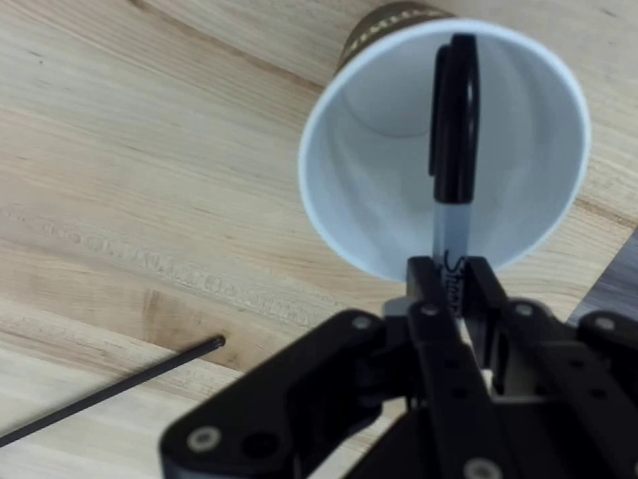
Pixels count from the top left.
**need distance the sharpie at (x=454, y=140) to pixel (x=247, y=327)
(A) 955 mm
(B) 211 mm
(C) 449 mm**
B

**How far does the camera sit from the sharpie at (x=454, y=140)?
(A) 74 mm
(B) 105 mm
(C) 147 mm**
C

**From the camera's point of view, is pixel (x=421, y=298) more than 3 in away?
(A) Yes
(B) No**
A

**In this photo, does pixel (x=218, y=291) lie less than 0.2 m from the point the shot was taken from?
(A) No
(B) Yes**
A

